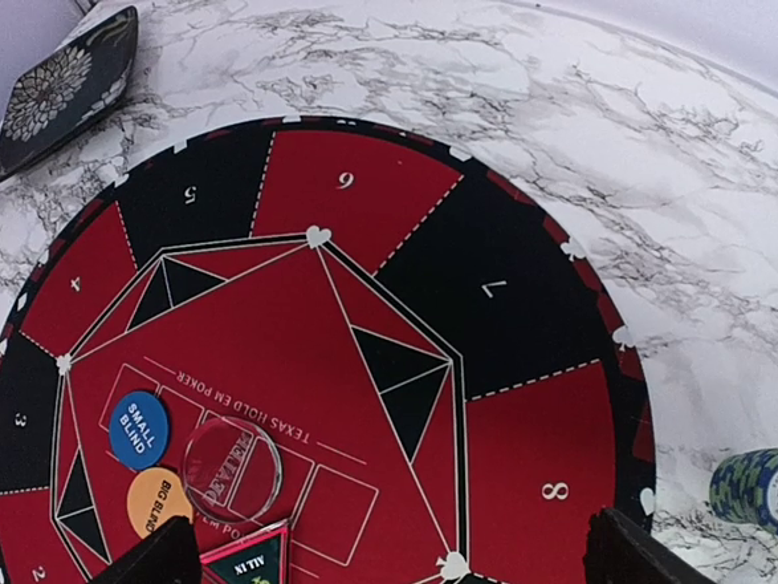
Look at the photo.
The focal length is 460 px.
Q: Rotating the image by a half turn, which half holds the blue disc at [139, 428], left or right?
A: right
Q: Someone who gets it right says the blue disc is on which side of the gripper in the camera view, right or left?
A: left
